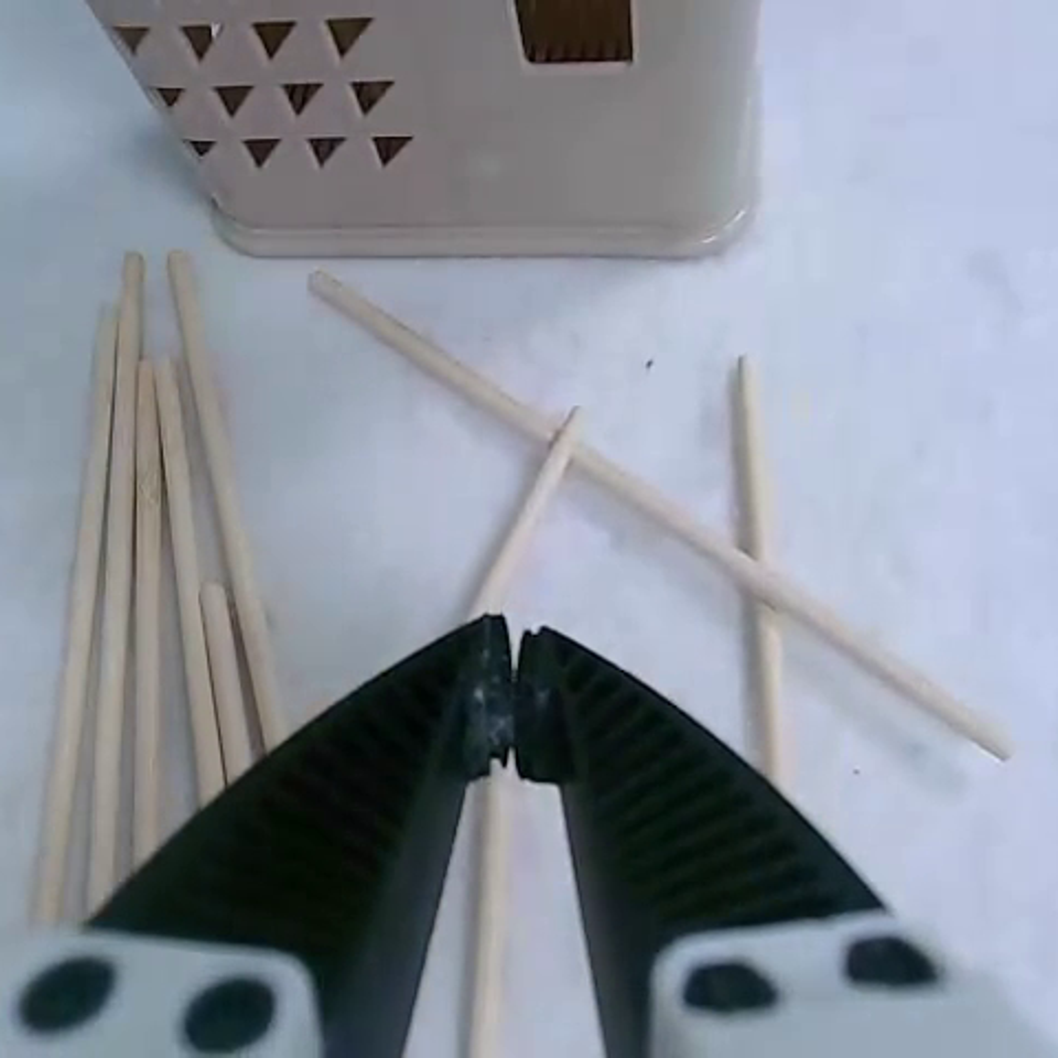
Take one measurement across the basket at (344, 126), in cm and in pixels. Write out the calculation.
Actual span ~ 13.7 cm
Edges: (170, 127), (757, 127)
Span in pixels = 757 - 170 = 587 px
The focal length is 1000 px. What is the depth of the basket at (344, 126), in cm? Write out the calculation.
Distance = focal length * actual span / span in pixels = 1000 * 13.7 / 587 = 23.3 cm
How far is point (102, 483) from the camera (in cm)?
25.1
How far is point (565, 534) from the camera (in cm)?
22.7
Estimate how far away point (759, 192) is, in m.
0.26
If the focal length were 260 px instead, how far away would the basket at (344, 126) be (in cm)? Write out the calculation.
Distance = focal length * actual span / span in pixels = 260 * 13.7 / 587 = 6.1 cm
